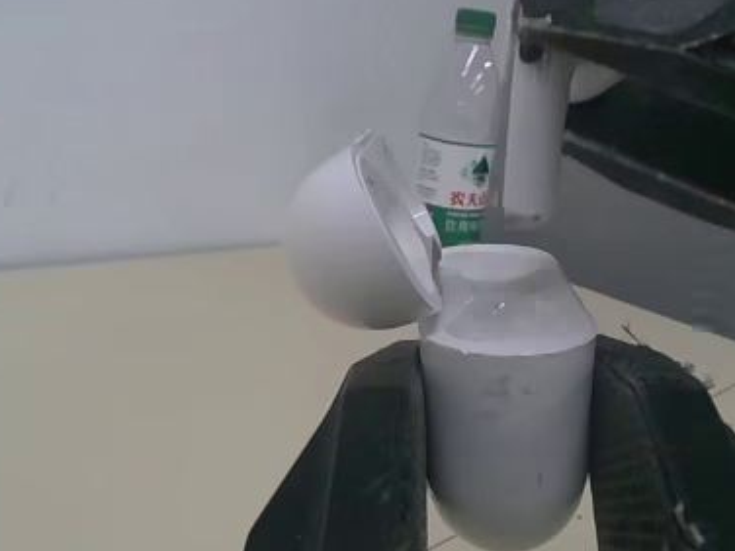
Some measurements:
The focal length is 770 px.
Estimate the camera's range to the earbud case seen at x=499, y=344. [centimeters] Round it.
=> 8 cm
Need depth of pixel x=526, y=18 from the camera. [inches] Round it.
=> 3 in
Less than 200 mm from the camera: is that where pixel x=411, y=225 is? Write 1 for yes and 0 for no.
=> 1
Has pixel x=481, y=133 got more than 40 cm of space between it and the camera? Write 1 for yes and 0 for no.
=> 1
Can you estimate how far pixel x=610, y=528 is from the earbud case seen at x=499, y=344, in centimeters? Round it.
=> 2 cm
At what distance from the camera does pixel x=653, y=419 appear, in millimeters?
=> 70 mm
